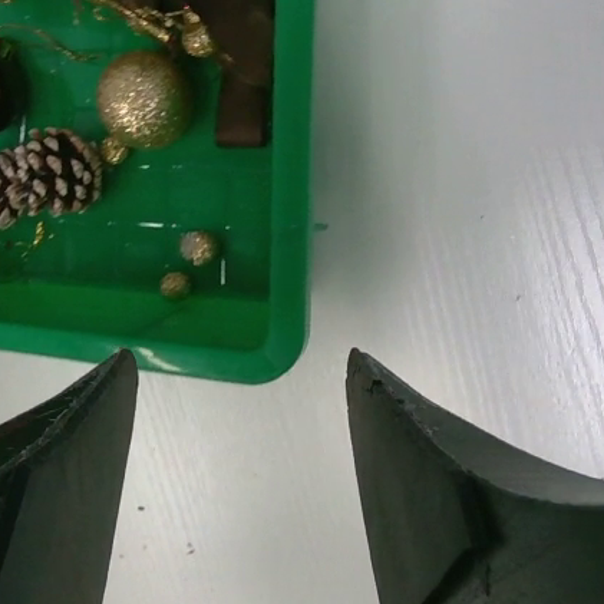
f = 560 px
[request] For a 0.046 metres opening, is the gold ornament @ x=144, y=91 narrow enough? Answer in JSON.
[reply] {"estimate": true}
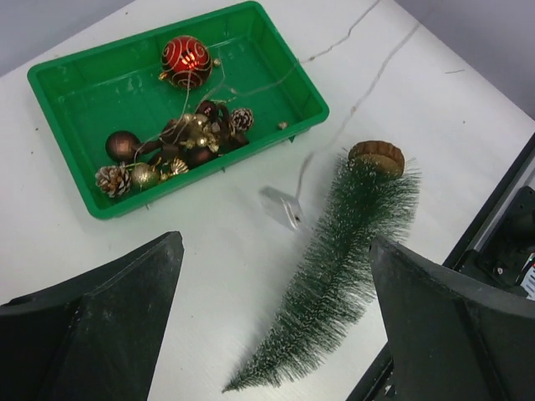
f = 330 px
[request] For a 0.039 metres opening, is the red ornament @ x=186, y=60 narrow enough? Answer in JSON.
[reply] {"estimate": false}
